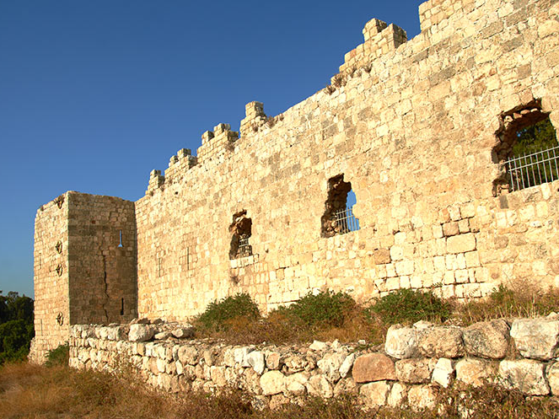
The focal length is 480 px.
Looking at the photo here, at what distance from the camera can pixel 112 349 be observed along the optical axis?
813 centimetres

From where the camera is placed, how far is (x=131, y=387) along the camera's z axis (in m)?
6.81

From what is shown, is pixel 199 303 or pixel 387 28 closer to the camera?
pixel 387 28

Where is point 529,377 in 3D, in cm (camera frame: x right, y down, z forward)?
(156, 105, 297)

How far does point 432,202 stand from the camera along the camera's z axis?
6.88 metres

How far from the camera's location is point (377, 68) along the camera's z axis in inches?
312

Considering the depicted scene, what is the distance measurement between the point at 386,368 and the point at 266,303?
251 inches

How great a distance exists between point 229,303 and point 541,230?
650 cm

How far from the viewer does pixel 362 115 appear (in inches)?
319

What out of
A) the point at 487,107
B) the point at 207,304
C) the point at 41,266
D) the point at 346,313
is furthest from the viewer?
the point at 41,266

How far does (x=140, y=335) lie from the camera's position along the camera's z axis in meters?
7.38

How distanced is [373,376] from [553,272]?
3069 mm

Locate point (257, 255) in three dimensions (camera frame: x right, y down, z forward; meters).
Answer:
(-0.47, 1.00, 10.37)

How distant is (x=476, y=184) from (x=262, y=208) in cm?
501

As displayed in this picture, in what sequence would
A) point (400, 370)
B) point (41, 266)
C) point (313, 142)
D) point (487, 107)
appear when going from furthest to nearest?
point (41, 266), point (313, 142), point (487, 107), point (400, 370)

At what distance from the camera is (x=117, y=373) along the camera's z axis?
24.3ft

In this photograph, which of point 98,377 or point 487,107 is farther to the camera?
point 98,377

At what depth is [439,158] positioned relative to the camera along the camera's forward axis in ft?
22.4

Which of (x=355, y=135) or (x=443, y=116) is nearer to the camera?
(x=443, y=116)

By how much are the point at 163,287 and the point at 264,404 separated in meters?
10.3

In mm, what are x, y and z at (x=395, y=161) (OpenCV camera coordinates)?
(1804, -750, 7490)

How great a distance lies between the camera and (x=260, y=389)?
4764 millimetres

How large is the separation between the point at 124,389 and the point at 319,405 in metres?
3.96
